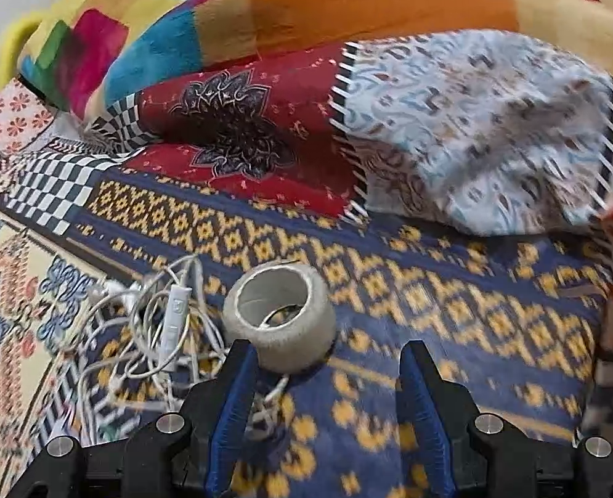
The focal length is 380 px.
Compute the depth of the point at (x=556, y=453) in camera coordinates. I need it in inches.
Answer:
Estimated at 2.5 in.
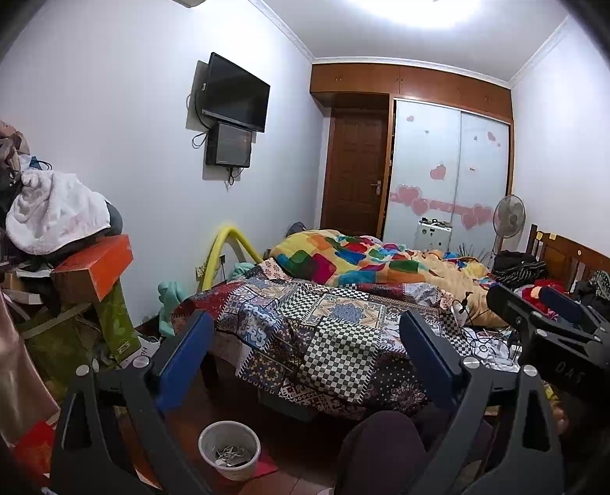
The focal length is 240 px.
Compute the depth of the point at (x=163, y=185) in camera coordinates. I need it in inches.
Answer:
Estimated at 44.0 in.
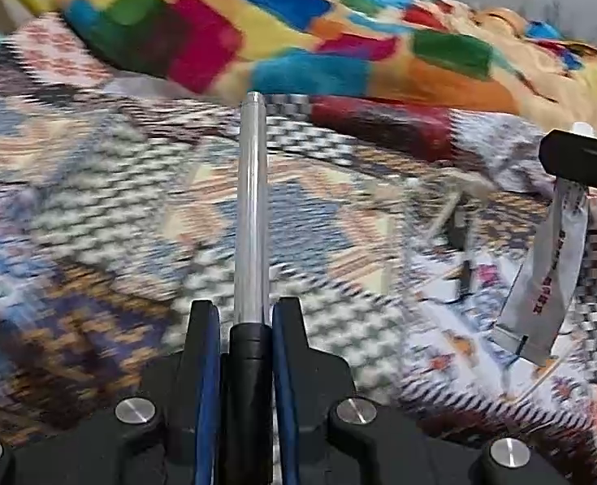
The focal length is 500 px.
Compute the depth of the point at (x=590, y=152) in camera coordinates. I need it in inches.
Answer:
Estimated at 6.5 in.
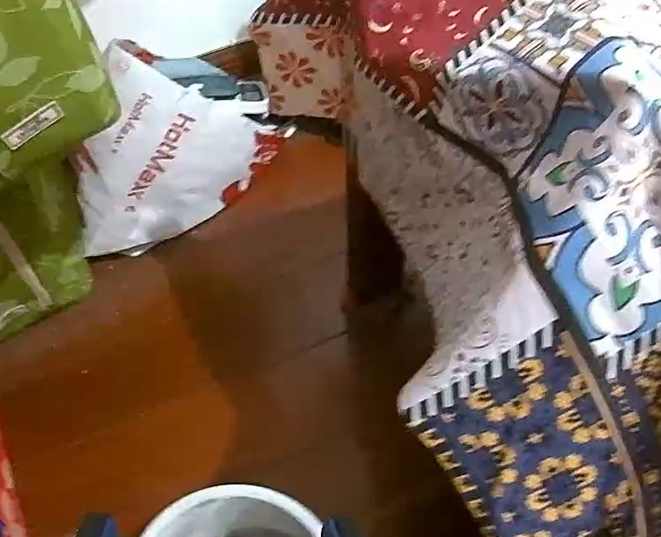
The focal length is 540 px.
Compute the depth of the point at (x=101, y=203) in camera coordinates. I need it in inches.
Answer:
Estimated at 28.8 in.
